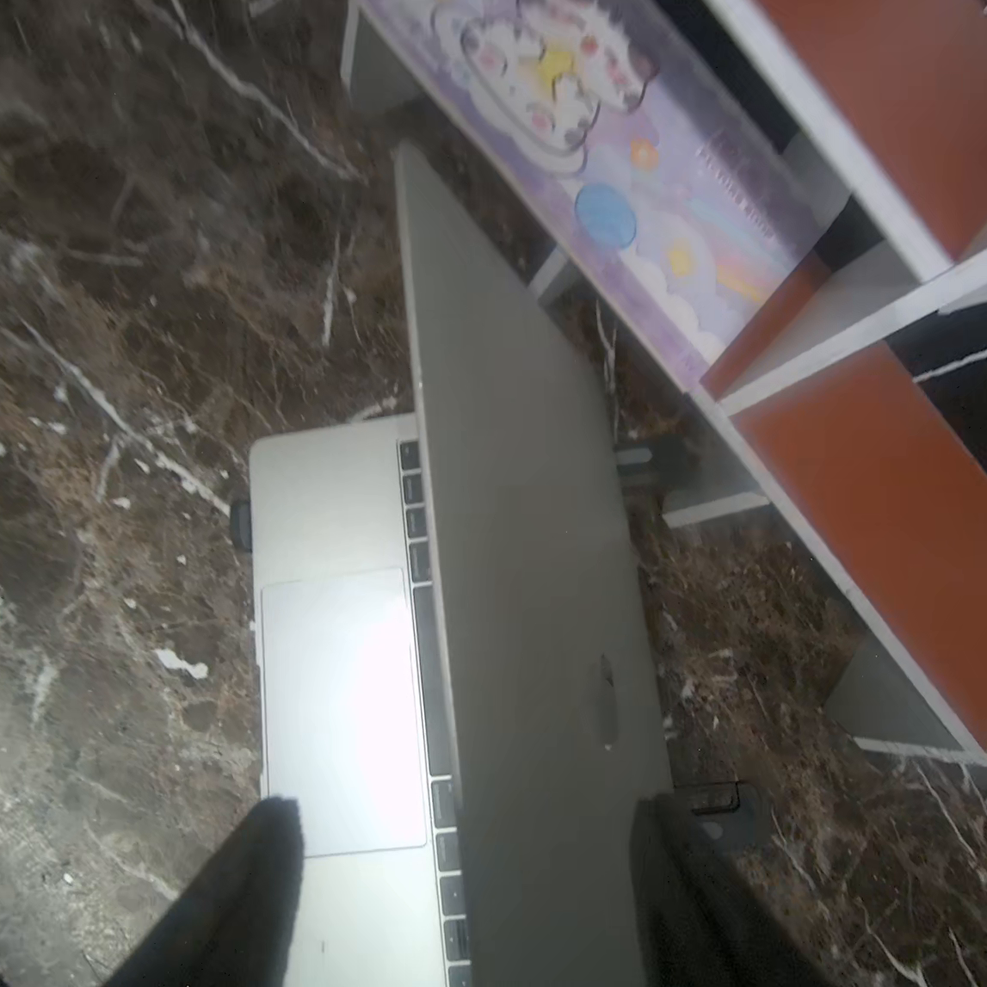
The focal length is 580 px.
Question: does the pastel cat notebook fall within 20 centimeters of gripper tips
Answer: no

